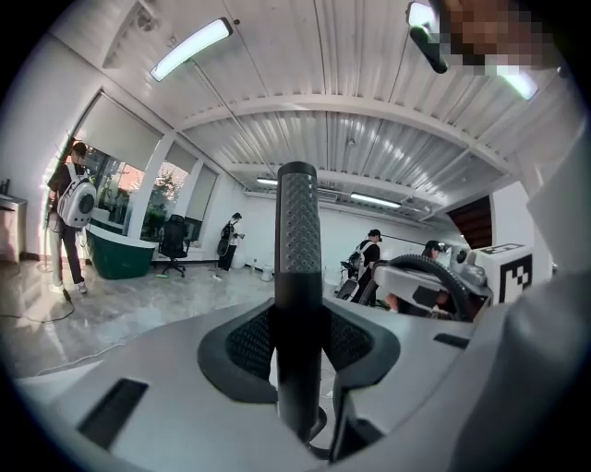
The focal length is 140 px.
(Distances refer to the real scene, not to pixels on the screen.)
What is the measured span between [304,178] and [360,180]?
308.9 centimetres

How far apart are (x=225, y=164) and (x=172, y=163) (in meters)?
1.389

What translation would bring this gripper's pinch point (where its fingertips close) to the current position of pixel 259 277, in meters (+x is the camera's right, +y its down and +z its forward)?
(-1.040, 1.280, 3.695)

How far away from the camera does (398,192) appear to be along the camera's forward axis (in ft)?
8.093

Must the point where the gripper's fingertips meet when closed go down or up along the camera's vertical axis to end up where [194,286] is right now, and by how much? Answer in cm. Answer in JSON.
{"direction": "down", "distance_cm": 94.2}

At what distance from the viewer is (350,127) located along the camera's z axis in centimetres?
161.2

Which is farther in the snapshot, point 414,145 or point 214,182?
point 214,182

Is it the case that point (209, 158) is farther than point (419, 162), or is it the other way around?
point (209, 158)

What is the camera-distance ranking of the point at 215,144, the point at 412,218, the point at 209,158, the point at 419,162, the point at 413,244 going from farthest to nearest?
the point at 412,218
the point at 209,158
the point at 215,144
the point at 413,244
the point at 419,162

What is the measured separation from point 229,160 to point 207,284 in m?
3.104

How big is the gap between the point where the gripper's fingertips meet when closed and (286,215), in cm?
6.9

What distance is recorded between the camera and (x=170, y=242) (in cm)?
231.6

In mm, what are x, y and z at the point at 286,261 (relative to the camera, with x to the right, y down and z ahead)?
(-6, 18, 83)

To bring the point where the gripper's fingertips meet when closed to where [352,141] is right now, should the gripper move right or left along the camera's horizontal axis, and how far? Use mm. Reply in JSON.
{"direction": "right", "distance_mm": 845}

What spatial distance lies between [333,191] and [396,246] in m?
1.920

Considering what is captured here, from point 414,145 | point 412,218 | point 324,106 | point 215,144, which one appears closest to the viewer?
point 324,106

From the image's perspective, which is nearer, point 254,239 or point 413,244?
point 413,244

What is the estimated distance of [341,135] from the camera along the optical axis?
1.823 m

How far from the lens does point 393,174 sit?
228.0cm

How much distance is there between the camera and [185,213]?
2.796 metres

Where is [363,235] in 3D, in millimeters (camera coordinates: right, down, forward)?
(1968, 123, 3863)

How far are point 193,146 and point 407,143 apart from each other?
4.127 meters

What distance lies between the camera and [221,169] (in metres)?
3.488

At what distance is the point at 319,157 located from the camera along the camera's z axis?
97.82 inches

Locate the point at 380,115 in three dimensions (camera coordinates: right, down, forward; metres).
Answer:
(0.908, -1.245, 1.102)

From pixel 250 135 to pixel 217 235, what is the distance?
9.693ft

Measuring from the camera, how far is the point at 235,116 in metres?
1.552
